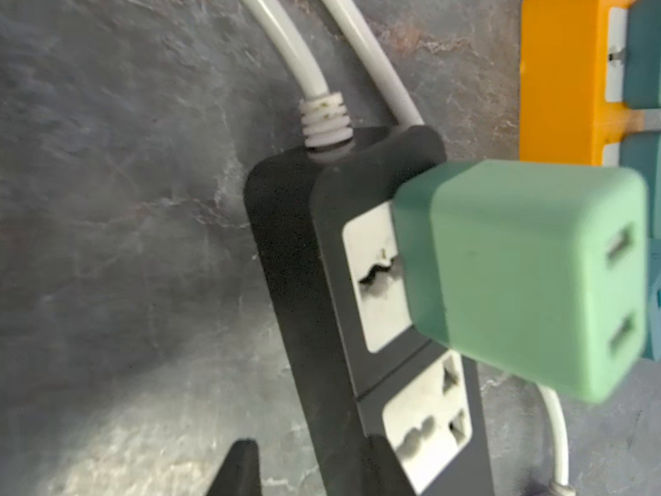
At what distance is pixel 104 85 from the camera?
0.09 m

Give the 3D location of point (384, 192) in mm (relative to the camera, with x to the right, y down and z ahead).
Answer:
(13, -13, 108)

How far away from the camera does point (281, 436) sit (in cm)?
13.9

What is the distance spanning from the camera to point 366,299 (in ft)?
0.36

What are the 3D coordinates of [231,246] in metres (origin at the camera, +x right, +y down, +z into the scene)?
(-0.028, -0.001, 0.118)

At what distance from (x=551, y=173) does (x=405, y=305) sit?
0.05 meters

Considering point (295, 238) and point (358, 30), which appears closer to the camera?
point (295, 238)

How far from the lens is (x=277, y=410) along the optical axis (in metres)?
0.14

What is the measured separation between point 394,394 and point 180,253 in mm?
68

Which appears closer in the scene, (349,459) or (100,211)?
(100,211)

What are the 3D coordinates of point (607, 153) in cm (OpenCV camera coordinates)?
(11.3, -3.7, 18.3)

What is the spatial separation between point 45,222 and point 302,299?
0.06 m

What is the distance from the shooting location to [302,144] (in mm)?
128

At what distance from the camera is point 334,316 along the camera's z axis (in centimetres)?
10.5

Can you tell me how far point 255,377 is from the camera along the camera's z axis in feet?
0.43

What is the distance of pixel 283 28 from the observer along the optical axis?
4.07 inches

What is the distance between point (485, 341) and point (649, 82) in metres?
0.14

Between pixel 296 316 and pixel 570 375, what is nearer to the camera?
pixel 570 375

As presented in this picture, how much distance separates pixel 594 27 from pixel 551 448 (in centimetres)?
21.0

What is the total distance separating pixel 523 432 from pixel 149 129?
23.1 centimetres

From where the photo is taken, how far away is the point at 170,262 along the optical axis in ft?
0.36
